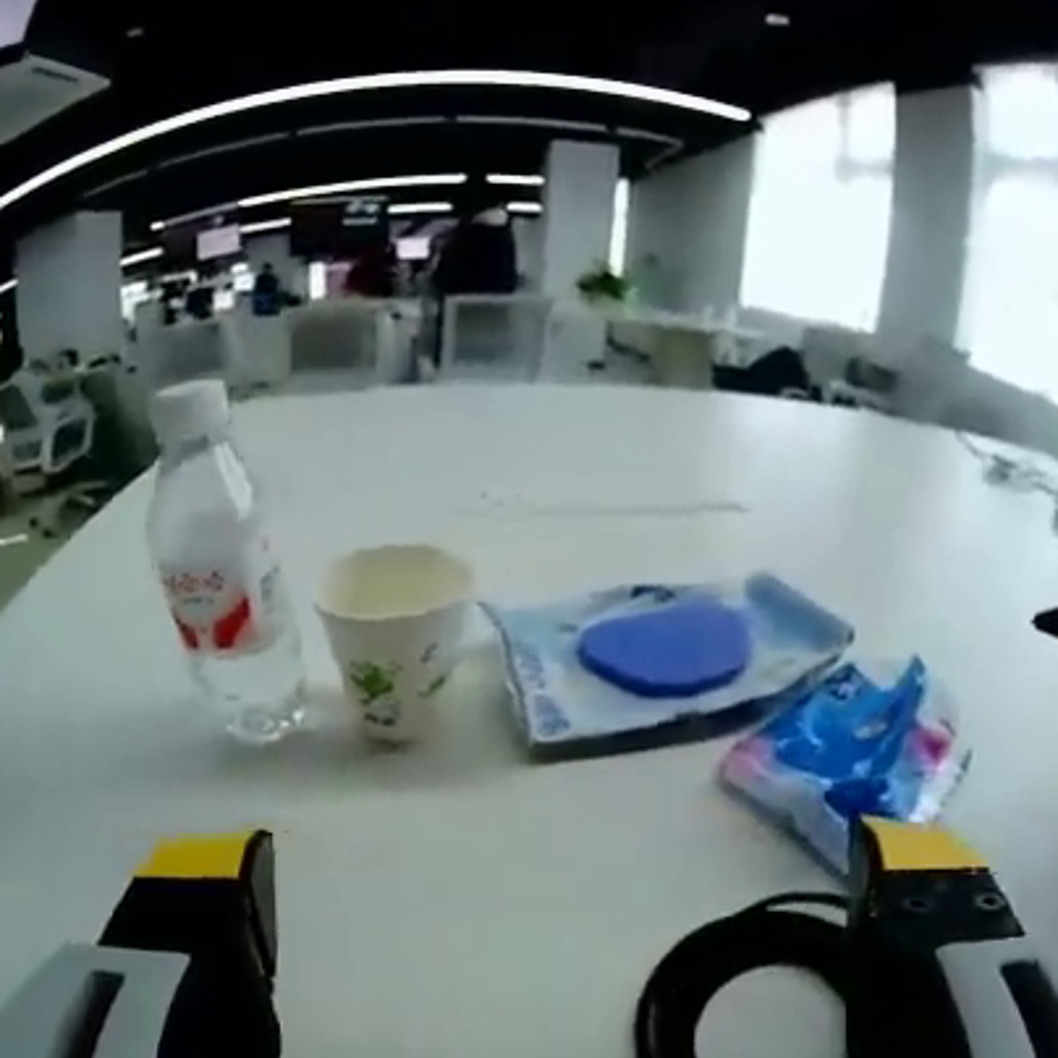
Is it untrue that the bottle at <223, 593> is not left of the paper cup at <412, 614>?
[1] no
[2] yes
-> 2
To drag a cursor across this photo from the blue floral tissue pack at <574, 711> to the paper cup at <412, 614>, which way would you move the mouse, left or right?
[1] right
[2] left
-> 2
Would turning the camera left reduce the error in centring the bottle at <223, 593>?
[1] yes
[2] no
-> 1
